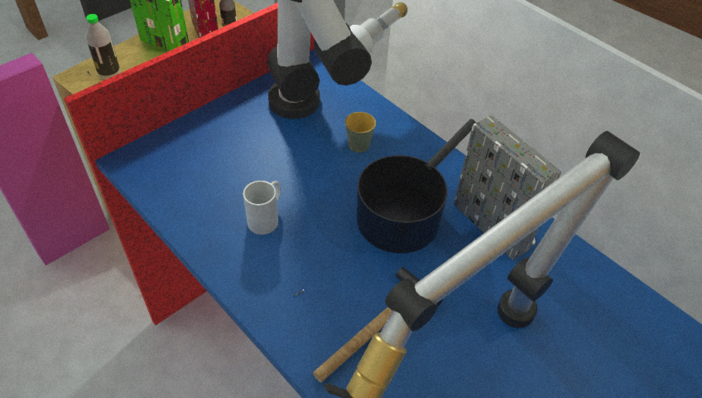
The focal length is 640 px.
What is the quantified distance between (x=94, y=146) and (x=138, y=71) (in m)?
0.217

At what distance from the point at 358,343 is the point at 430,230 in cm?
30.5

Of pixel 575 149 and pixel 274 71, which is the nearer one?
pixel 274 71

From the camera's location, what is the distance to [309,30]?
1567 mm

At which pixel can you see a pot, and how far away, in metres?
(404, 199), 1.535 metres

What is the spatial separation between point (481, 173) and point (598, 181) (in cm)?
34.5

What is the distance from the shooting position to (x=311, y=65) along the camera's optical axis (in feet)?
5.391

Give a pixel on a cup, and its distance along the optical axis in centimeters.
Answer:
[359, 124], 164.4 centimeters

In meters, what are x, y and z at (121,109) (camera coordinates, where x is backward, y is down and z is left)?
(-1.555, -0.217, 0.561)

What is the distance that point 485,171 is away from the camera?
1.372 meters

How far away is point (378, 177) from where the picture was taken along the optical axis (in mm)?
1510

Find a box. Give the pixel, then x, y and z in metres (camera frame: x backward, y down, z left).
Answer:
[500,177], at (-1.339, -0.044, -0.314)

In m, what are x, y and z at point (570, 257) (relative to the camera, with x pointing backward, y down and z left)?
(-1.444, 0.132, -0.498)

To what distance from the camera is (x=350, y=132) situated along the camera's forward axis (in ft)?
5.195

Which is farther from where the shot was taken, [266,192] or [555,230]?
[266,192]

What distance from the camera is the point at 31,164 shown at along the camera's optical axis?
80.39 inches

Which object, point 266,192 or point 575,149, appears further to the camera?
point 575,149

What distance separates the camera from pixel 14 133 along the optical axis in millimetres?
1935

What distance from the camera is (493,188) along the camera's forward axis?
137.4cm

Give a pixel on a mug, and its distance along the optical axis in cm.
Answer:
(262, 213), 140.0 cm

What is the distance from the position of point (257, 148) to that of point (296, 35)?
0.302 meters
